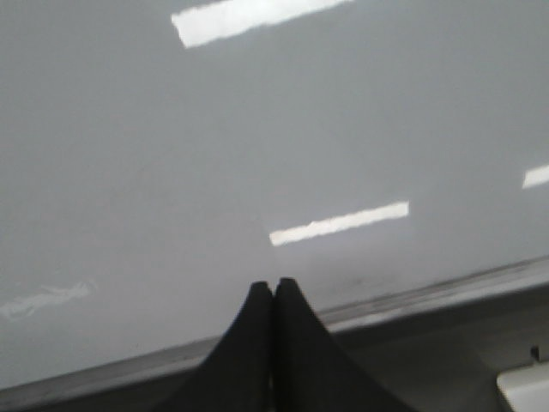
Compute the depth of the point at column 443, row 85 in camera coordinates.
1: 30.3 cm 2: 17.1 cm
Answer: 1: 30.3 cm
Find the distance between the point at column 222, row 384 and the camera.
1: 6.8 cm 2: 12.6 cm 3: 3.6 cm
Answer: 1: 6.8 cm
Please compute the straight-line distance between the point at column 443, row 85 and the point at column 250, row 378.
1: 20.4 cm 2: 28.6 cm 3: 56.2 cm 4: 40.1 cm
Answer: 2: 28.6 cm
If I drew a straight line from the point at column 222, row 384 to the point at column 261, row 187, how long would it be?
1: 25.2 cm 2: 50.1 cm 3: 35.5 cm 4: 70.7 cm
Answer: 1: 25.2 cm
What's the depth to the point at column 261, row 187?
1: 46.4 cm 2: 31.7 cm
Answer: 2: 31.7 cm
Tell me the distance from the camera to the point at column 362, row 238.
1: 30.4 cm 2: 7.3 cm 3: 14.8 cm
Answer: 1: 30.4 cm
checking depth order, the point at column 437, row 91 or the point at column 250, row 378 nearer the camera?
1: the point at column 250, row 378 2: the point at column 437, row 91
Answer: 1: the point at column 250, row 378
